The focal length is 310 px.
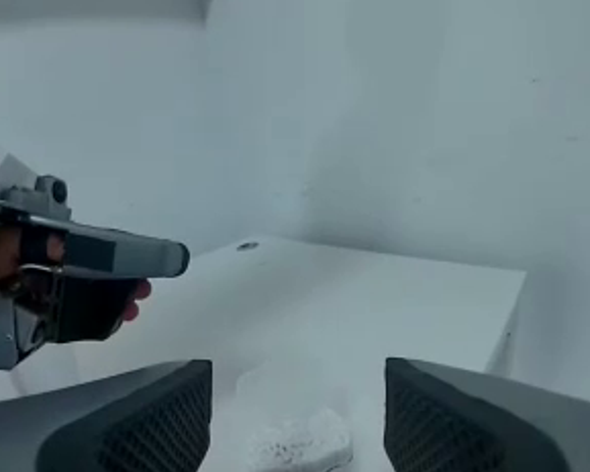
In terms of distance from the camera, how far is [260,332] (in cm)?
45.0

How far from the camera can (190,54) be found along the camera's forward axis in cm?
92.9

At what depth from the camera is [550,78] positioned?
35.1 cm

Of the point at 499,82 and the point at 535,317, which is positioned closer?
the point at 499,82

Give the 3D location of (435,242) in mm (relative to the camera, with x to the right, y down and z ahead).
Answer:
(288, 15, 596)

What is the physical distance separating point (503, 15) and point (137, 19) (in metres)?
1.020

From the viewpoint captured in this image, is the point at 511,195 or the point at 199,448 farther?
the point at 511,195

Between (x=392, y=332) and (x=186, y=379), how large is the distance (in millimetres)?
353

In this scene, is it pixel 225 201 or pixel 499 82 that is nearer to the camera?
pixel 499 82

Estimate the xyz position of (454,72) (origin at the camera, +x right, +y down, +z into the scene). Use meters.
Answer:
(0.280, -0.284, 0.458)

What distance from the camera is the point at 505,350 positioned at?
1.298 ft

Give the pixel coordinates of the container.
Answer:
[307, 460]

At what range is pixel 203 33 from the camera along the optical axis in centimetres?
94.2

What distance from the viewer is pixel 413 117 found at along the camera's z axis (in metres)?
0.544

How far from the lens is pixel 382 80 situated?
22.11 inches

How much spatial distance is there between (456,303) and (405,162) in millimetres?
307

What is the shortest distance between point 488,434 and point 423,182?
1.920 ft

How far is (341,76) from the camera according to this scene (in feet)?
2.055
